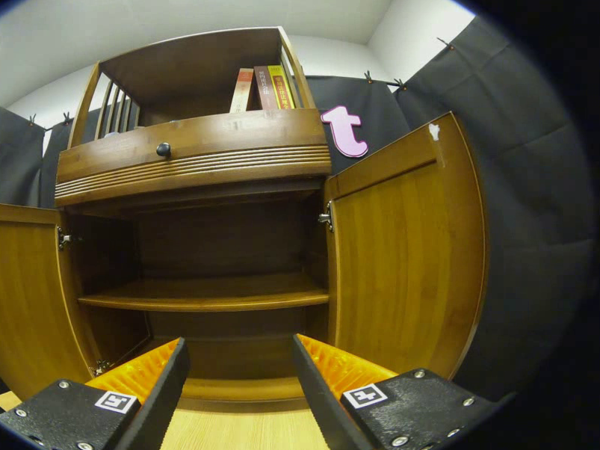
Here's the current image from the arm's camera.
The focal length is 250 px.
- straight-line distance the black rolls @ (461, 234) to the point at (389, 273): not in this picture
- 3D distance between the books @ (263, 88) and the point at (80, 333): 88.0 cm
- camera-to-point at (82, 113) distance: 36.6 cm
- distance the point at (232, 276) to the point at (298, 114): 57.9 cm
